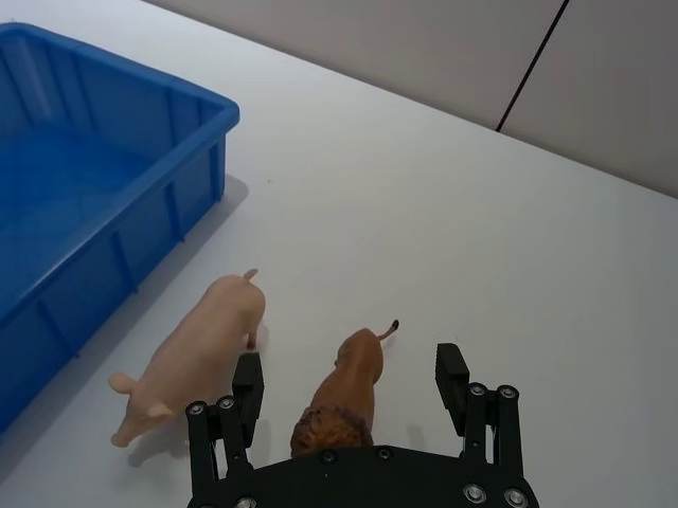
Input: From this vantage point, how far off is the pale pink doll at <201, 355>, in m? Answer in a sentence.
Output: The distance between the lens and the pale pink doll at <201, 355> is 0.185 metres.
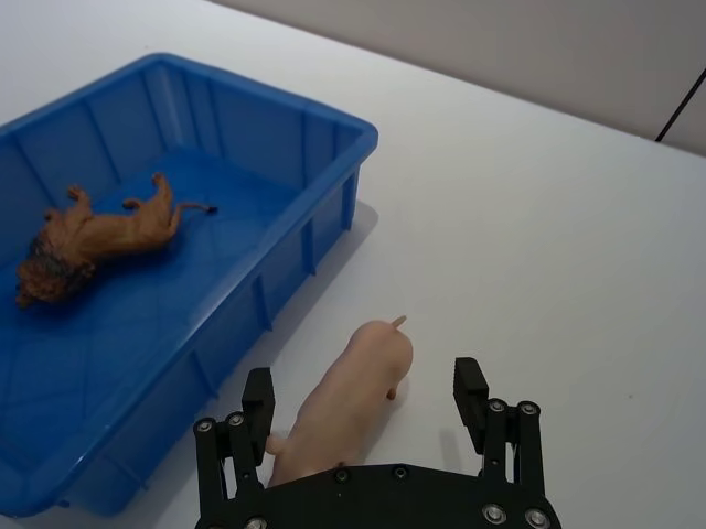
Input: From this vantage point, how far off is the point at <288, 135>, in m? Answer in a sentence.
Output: The distance between the lens and the point at <288, 135> is 0.291 metres.
